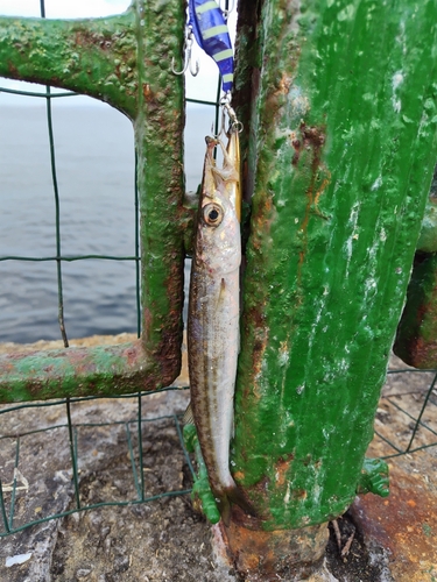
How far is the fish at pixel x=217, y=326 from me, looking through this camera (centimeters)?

50.9cm

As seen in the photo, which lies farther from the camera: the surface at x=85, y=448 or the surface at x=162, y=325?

The surface at x=85, y=448

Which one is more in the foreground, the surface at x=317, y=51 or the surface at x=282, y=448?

The surface at x=317, y=51

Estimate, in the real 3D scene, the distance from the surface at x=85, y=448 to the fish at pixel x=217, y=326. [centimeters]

31.8cm

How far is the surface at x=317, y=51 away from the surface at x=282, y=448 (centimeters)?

27.7cm

